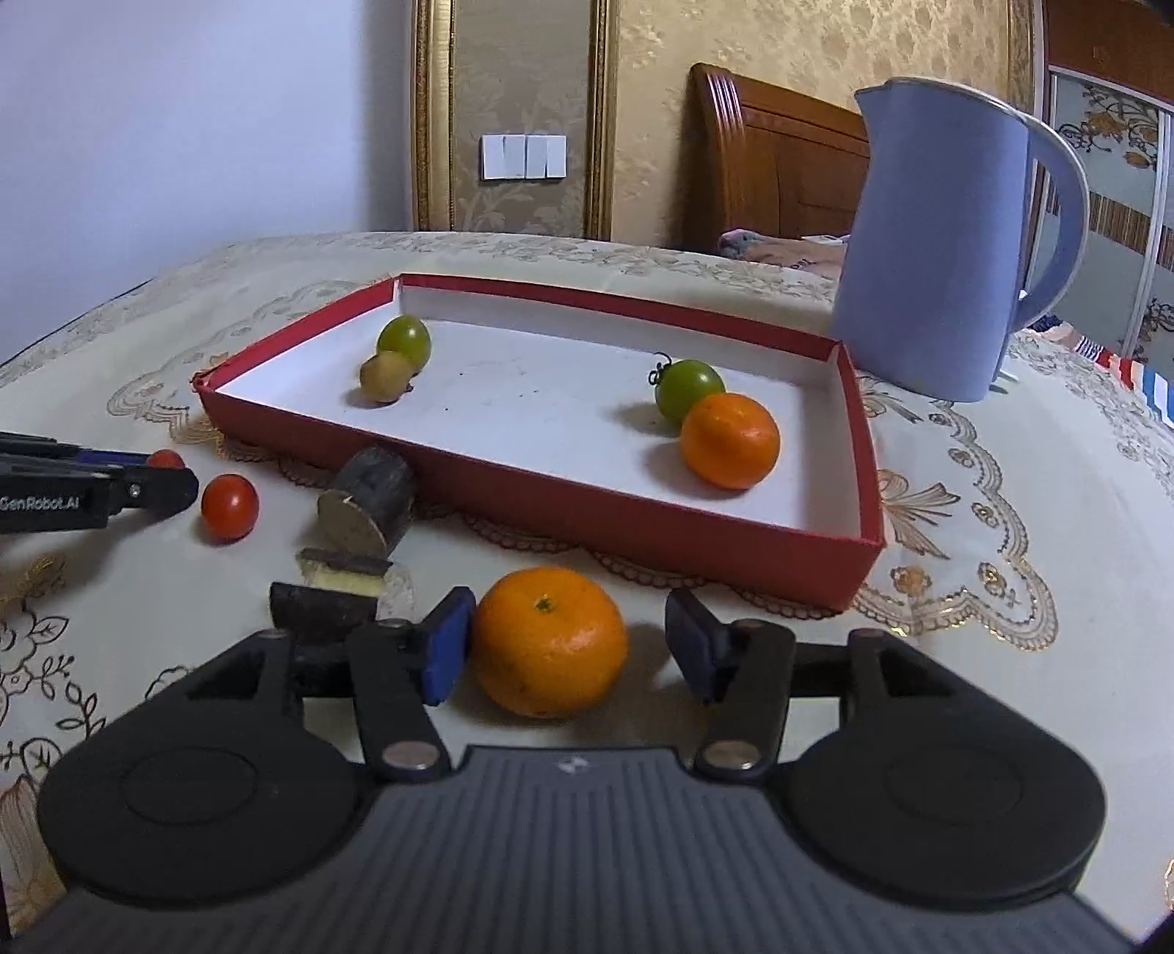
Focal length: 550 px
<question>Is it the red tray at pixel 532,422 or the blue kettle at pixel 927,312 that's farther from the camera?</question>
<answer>The blue kettle</answer>
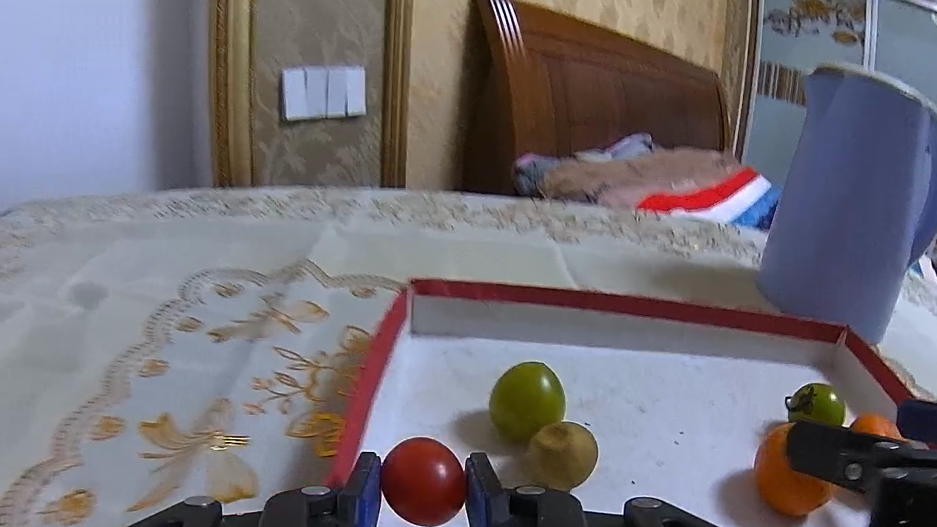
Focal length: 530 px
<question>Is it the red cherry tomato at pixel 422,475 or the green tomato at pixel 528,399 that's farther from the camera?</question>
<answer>The green tomato</answer>
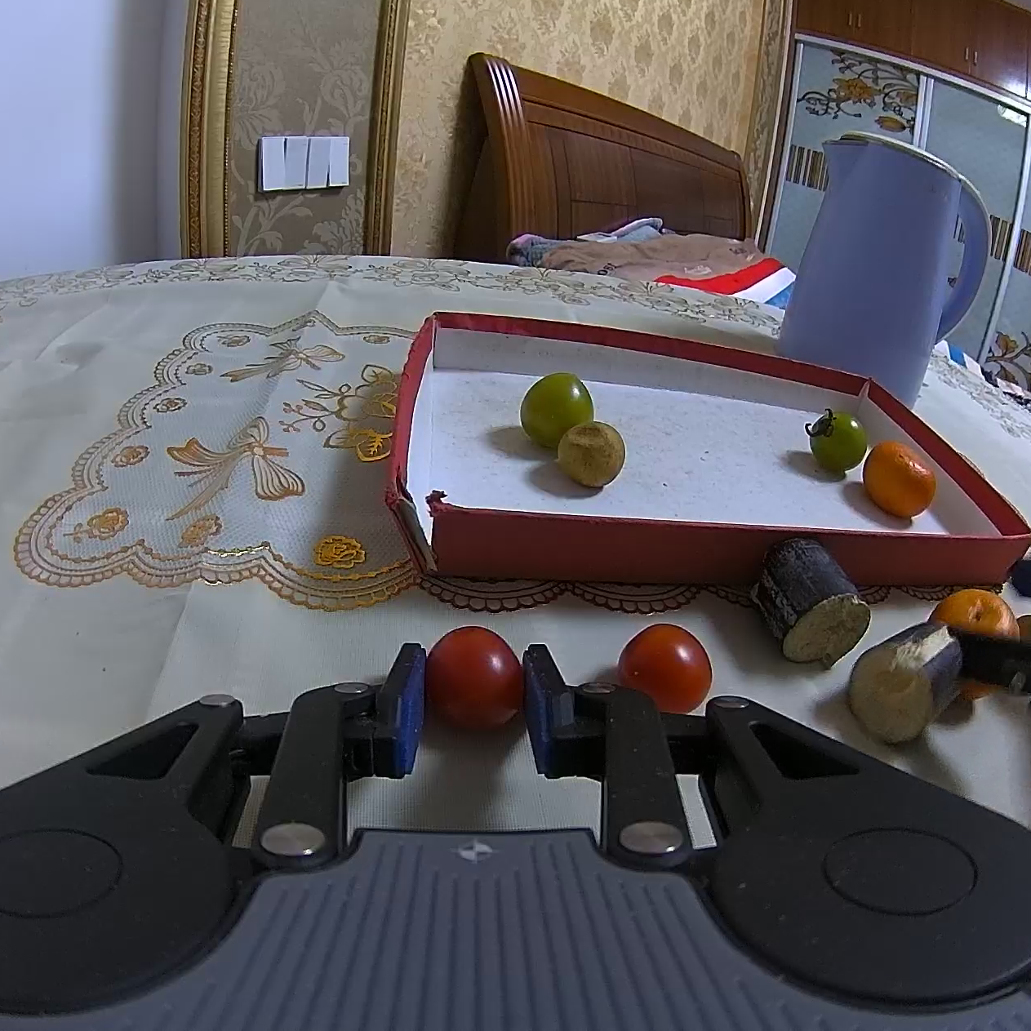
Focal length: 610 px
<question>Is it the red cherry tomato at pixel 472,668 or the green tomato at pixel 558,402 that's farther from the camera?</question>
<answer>The green tomato</answer>
